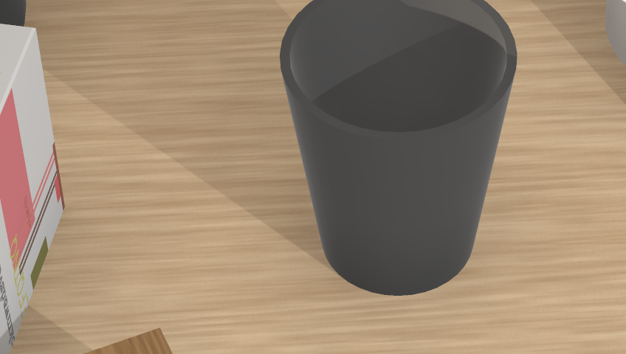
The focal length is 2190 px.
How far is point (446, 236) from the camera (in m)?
0.678
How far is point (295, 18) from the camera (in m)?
0.667
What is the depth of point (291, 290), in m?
0.701
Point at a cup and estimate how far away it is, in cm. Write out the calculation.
Location: (398, 82)
Edges: (299, 147), (496, 147)
Apparent span = 496 - 299 = 197 px
Physical span ≈ 6.0 cm
Depth = focal length * physical span / apparent span = 2190 * 6.0 / 197 = 66.7 cm
